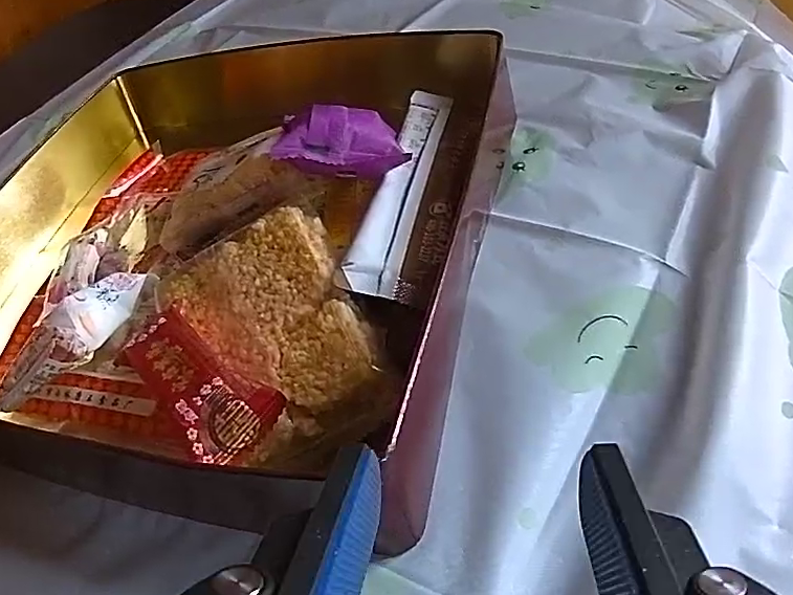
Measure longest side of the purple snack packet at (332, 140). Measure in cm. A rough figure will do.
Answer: It comes to about 5 centimetres.
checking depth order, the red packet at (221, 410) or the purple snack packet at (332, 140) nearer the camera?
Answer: The red packet is nearer.
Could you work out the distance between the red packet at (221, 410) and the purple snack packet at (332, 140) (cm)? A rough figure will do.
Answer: It comes to 12 centimetres.
